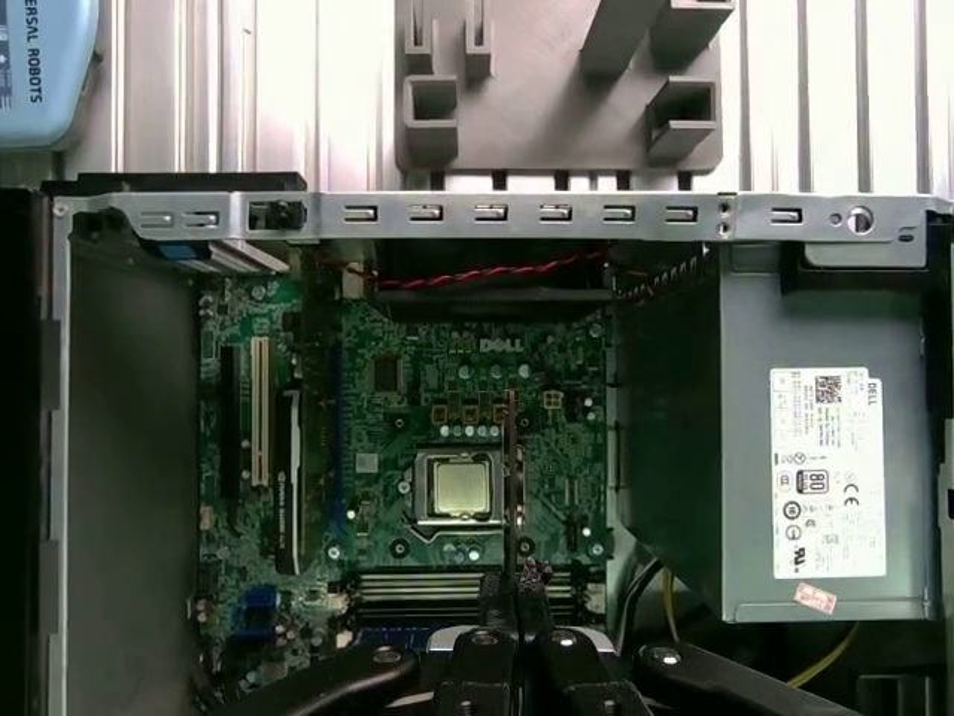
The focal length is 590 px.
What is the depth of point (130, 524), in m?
0.266
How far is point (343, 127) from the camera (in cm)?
37.0
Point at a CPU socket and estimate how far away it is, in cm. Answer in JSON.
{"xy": [458, 481], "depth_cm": 35.0}
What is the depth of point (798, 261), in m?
0.208
